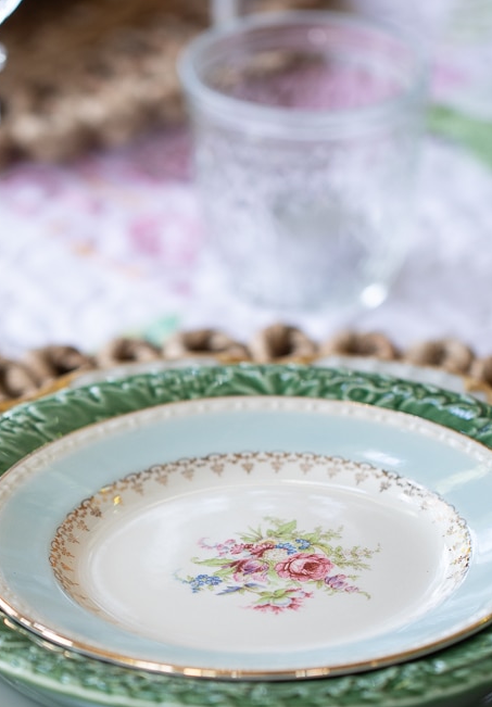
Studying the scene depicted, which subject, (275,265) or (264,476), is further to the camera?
(275,265)

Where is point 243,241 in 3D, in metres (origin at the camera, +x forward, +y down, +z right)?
(0.81, -0.06, 0.00)

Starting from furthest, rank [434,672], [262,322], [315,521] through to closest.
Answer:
[262,322], [315,521], [434,672]

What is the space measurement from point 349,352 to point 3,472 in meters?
0.17

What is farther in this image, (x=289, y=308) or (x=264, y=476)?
(x=289, y=308)

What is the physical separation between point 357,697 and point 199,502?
12cm

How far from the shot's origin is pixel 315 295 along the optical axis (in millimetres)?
803

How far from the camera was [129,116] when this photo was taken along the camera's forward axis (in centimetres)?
91

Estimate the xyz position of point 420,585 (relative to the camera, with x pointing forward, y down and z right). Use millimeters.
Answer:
(453, 66, 50)

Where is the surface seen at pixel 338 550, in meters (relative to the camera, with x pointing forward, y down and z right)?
(0.47, 0.06, 0.03)

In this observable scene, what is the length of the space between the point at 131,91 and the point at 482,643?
0.57 m

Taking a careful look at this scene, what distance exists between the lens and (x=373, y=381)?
542 millimetres

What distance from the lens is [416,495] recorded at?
49 cm

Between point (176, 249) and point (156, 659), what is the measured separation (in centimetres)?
47

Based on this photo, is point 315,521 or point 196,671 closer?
point 196,671

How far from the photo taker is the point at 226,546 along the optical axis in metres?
0.47

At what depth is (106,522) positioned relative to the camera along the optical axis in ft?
1.57

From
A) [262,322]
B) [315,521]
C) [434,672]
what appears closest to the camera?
[434,672]

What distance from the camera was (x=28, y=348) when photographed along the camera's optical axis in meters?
0.75

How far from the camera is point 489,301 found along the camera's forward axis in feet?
2.66

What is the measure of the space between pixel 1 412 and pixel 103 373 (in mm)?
46

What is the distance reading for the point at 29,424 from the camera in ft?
1.69

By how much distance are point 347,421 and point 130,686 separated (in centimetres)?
16
